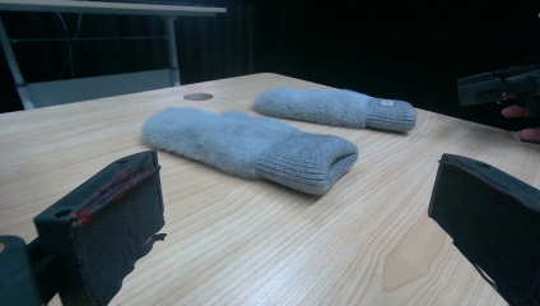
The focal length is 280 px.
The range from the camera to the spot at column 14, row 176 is 23.4 centimetres.
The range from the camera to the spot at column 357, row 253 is 17.4 centimetres.
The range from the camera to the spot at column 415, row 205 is 22.0 centimetres.
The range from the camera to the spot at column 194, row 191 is 22.6 centimetres.
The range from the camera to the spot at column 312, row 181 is 20.8 centimetres.
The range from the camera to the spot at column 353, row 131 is 35.3 centimetres.
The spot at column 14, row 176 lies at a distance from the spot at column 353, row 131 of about 34.9 centimetres.
